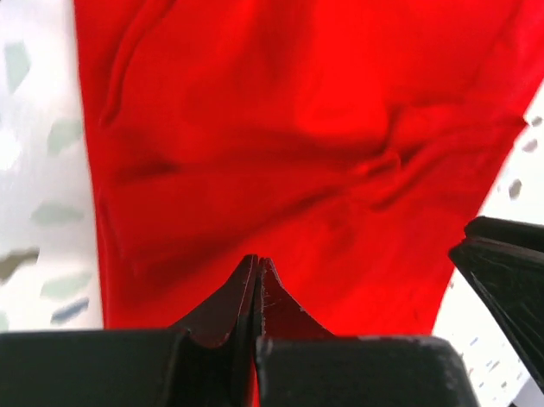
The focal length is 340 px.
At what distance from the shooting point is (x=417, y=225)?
22.4cm

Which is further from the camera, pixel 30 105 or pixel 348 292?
pixel 348 292

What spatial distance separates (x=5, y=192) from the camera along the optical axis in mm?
122

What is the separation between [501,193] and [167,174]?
26.6 centimetres

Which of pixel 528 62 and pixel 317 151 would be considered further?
pixel 528 62

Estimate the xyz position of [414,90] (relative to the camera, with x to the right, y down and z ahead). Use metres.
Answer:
(0.076, -0.060, 0.178)

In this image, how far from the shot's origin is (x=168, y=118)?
128 millimetres

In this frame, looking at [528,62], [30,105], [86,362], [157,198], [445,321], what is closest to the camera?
[86,362]

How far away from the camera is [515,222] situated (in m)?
0.161

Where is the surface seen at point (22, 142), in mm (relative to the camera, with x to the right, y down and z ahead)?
(-87, -21, 118)

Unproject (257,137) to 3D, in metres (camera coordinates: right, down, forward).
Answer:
(-0.006, -0.029, 0.148)

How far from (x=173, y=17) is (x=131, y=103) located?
0.107 ft

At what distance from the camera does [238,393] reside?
63 mm

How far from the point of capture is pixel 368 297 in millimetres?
241

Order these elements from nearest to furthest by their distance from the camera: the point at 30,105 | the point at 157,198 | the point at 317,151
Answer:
the point at 30,105
the point at 157,198
the point at 317,151

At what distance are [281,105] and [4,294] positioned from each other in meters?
0.138

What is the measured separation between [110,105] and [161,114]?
0.056 ft

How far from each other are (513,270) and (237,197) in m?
0.119

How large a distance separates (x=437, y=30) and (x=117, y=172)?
16.4cm

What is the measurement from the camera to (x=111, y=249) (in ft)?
0.476

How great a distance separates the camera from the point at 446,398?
2.9 centimetres

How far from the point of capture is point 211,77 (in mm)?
129

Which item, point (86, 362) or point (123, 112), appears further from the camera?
point (123, 112)
